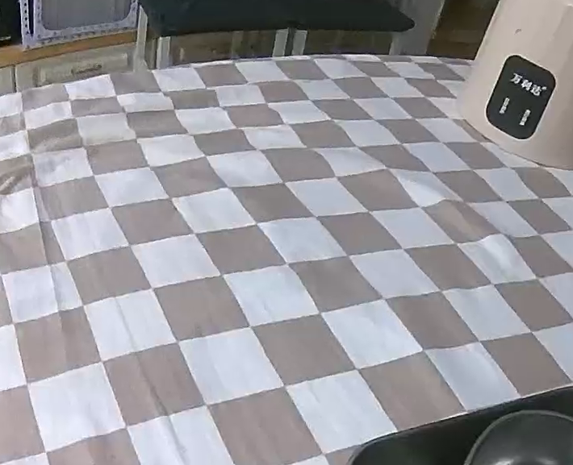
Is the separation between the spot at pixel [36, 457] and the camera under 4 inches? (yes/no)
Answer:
no
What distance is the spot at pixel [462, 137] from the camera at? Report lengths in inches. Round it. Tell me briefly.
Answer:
20 inches from the camera.
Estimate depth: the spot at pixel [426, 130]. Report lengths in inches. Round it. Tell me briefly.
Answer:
About 20 inches from the camera.
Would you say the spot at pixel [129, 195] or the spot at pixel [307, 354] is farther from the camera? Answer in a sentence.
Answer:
The spot at pixel [129, 195] sits farther back.
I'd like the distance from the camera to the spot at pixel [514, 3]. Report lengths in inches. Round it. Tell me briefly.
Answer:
19 inches or so.
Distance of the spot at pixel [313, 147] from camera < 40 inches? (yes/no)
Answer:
yes
